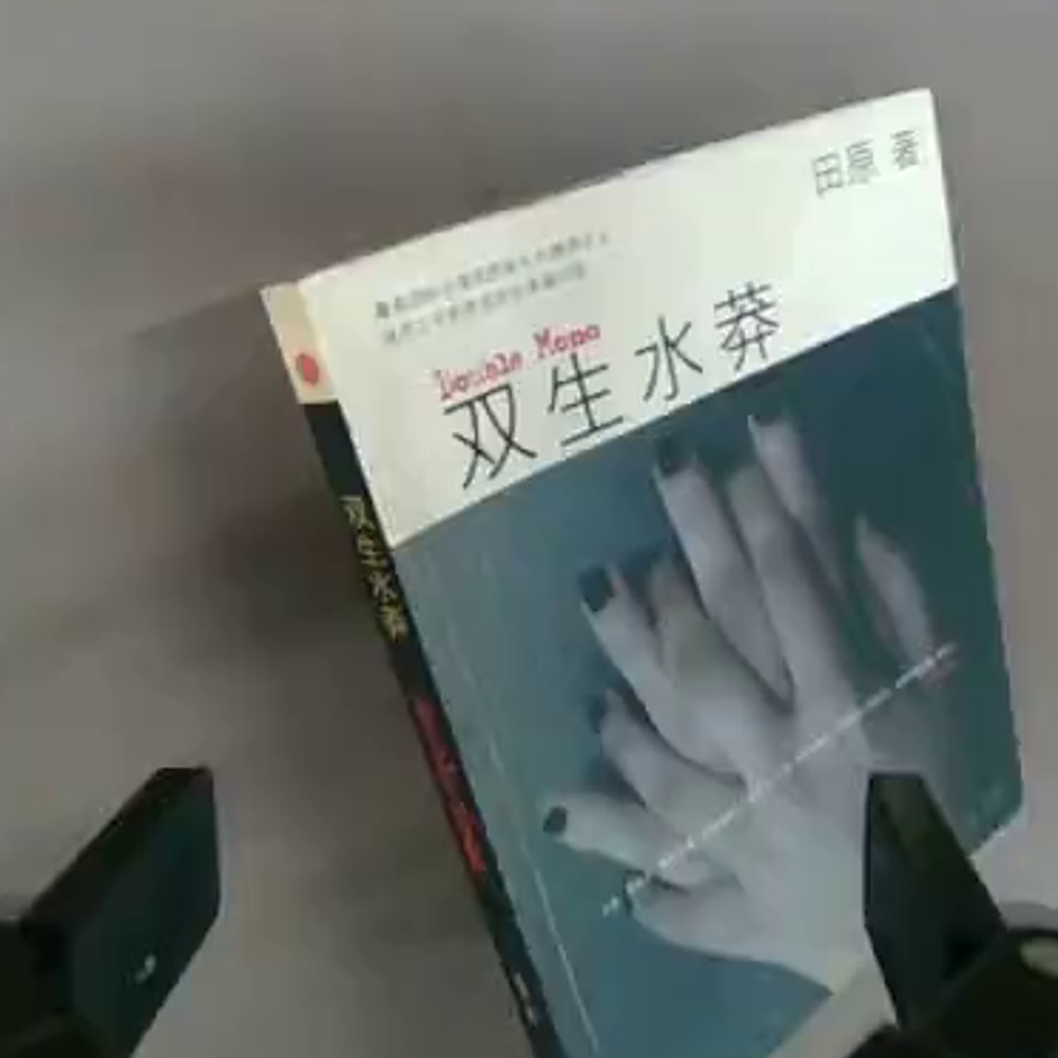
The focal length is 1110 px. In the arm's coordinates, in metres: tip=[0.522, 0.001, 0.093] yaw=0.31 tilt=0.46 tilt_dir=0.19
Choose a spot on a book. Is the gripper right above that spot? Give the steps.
Book: pixel (686, 561)
Spot straight below the gripper: (436, 659)
Error right in the image ≈ 0.061 m
Error up in the image ≈ 0.006 m
Image right, in the arm's axes = (cos(yaw), sin(yaw)) = (cos(0.31), sin(0.31)) = (0.952, 0.305)
Image up, in the arm's axes = (-sin(yaw), cos(yaw)) = (-0.305, 0.952)
Move = error right * image right + error up * image up = 0.061 * (0.952, 0.305) + 0.006 * (-0.305, 0.952) = (0.056, 0.024) m
Target = tip + move = (0.522, 0.001) + (0.056, 0.024) = (0.578, 0.025) m
Distance to move = sqrt(0.056^2 + 0.024^2) = 0.061 m
Lined up (within 0.02 m)? 0.061 >= 0.02, so no
